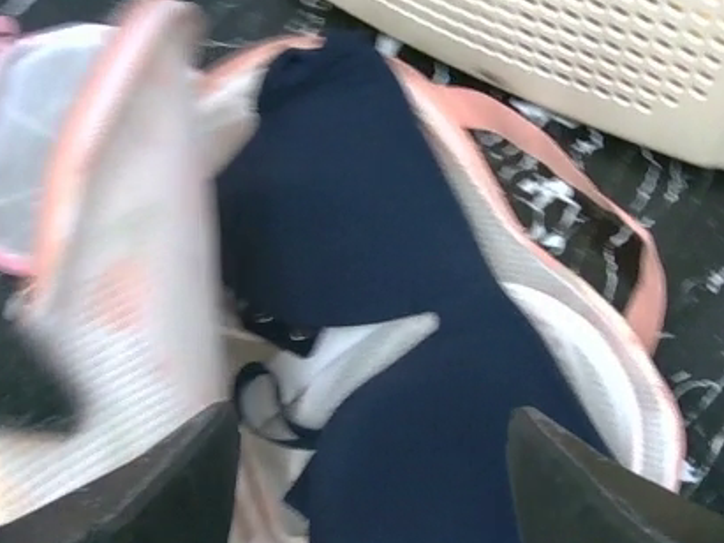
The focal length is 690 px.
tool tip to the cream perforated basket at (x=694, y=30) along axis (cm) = 18.4
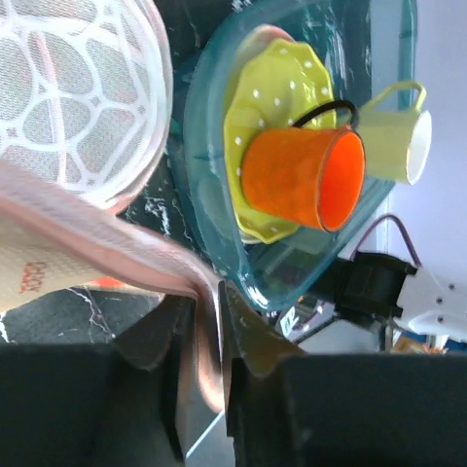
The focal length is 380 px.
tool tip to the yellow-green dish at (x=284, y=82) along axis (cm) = 28.1
